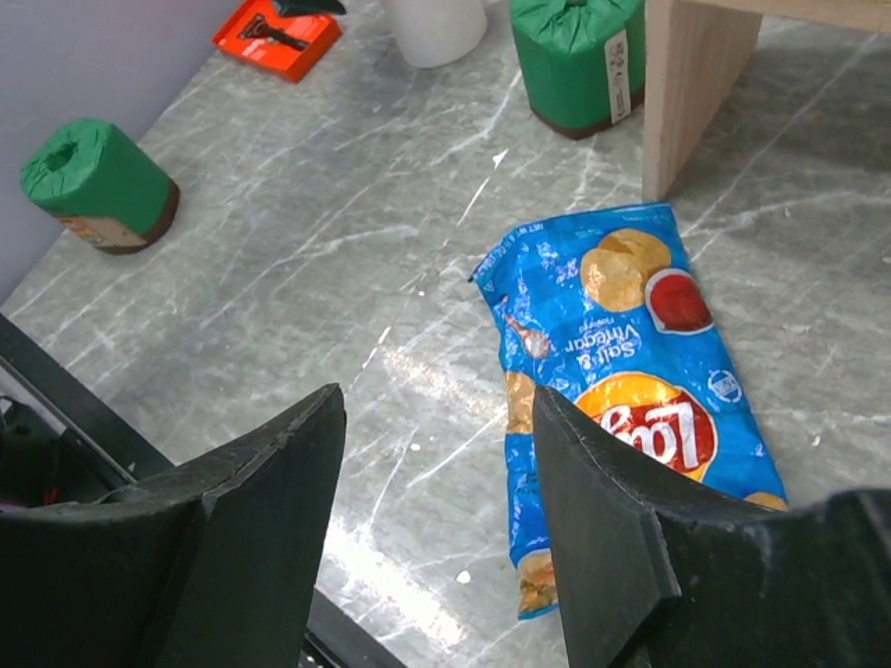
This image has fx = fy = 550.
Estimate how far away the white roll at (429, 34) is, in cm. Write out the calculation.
Real span ≈ 10.0 cm
Edge pixels: (394, 34), (483, 34)
Span in the image = 483 - 394 = 89 px
Distance from the camera = focal length × real span / span in the image = 550 × 10.0 / 89 = 61.8 cm
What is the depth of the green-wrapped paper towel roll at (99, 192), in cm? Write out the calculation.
Real span ≈ 11.3 cm
Edge pixels: (69, 225), (140, 149)
Span in the image = √((140 - 69)² + (225 - 149)²) = 104 px
Distance from the camera = focal length × real span / span in the image = 550 × 11.3 / 104 = 59.8 cm
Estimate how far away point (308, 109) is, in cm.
66.3
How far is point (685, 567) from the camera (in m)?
0.051
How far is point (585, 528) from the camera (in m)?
0.088
